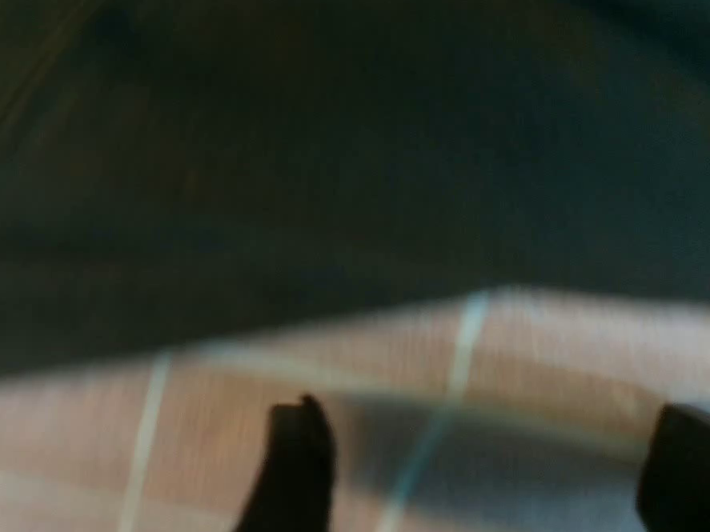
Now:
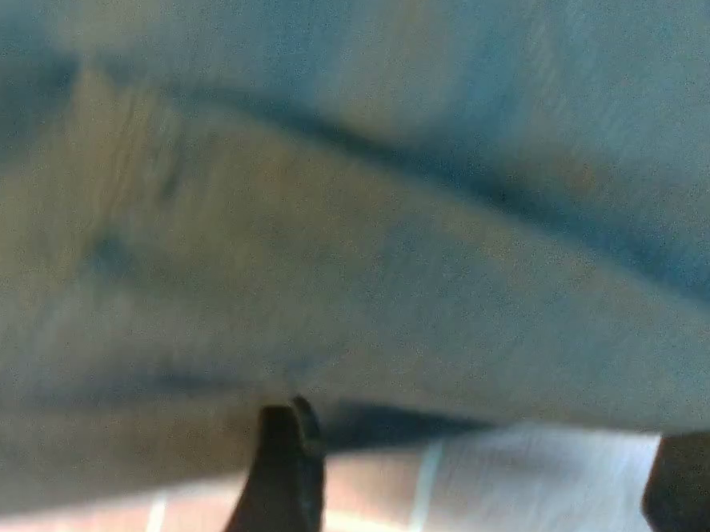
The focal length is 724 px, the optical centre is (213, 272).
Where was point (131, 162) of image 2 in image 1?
out of view
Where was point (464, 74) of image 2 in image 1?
out of view
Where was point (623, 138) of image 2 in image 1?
out of view
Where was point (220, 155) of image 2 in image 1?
out of view
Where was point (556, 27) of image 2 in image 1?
out of view
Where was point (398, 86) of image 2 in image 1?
out of view
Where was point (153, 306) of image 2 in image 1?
[157, 84]
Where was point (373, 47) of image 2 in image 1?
out of view
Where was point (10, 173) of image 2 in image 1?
out of view
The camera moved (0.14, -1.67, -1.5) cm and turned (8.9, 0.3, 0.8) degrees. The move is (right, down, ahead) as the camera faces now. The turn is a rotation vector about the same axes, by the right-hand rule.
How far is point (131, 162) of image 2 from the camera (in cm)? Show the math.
Match in image 1: out of view, so can't triangulate
Estimated depth ≈ 12.3 cm
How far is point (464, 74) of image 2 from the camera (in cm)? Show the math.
Match in image 1: out of view, so can't triangulate
Estimated depth ≈ 11.8 cm
